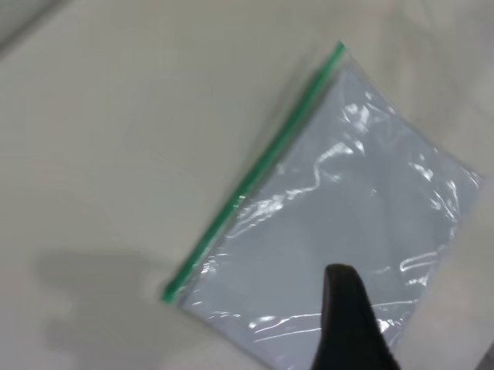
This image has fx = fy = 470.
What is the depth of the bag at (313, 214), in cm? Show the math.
Actual size ≈ 23.3 cm
Edges: (250, 170), (423, 291)
Apparent size = √((423 − 250)² + (291 − 170)²) = 211 px
Depth = focal length × actual size ÷ apparent size = 470 × 23.3 ÷ 211 = 51.9 cm
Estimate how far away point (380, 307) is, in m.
0.506
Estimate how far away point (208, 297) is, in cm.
46.9
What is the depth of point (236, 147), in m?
0.492
